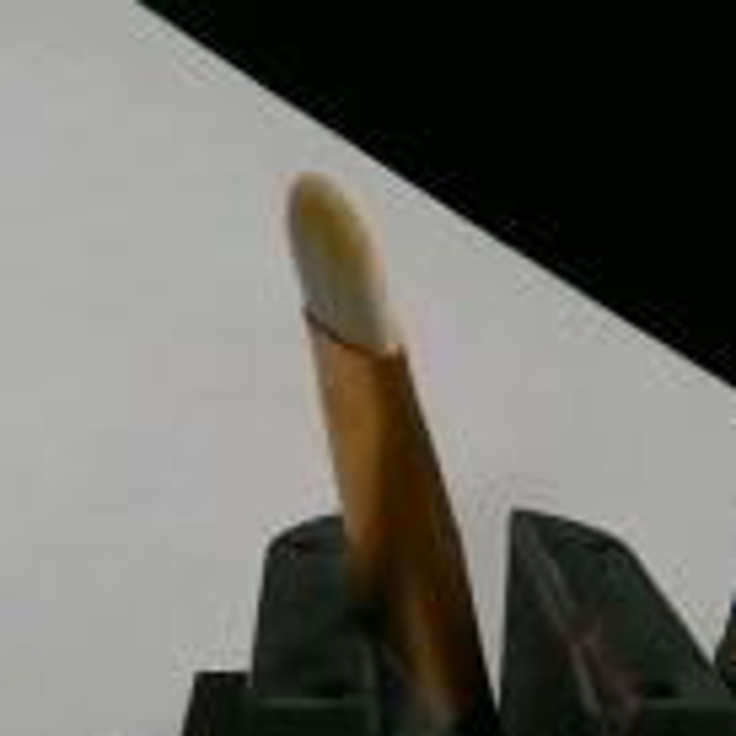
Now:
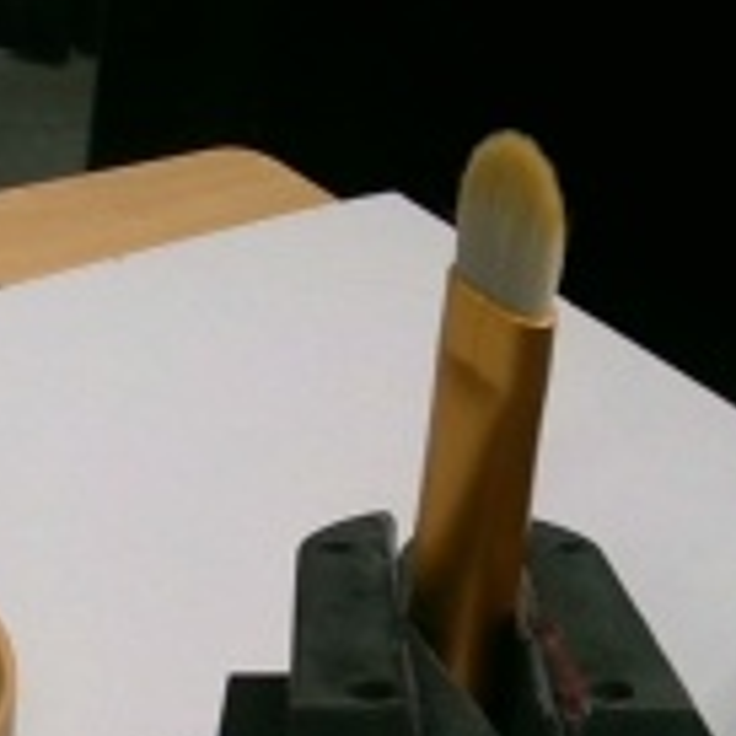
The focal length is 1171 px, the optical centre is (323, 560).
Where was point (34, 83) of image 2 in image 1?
out of view
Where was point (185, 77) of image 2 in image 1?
out of view
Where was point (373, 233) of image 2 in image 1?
out of view
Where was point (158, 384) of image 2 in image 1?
out of view
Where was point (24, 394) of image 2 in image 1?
out of view
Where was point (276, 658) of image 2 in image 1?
out of view
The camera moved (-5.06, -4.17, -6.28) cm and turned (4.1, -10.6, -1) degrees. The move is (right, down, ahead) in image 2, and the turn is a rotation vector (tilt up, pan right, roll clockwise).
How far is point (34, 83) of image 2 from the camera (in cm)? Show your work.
In image 1: out of view, so can't triangulate
Depth by eye ≈ 228.4 cm
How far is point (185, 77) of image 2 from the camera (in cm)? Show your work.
In image 1: out of view, so can't triangulate
Depth by eye ≈ 127.8 cm
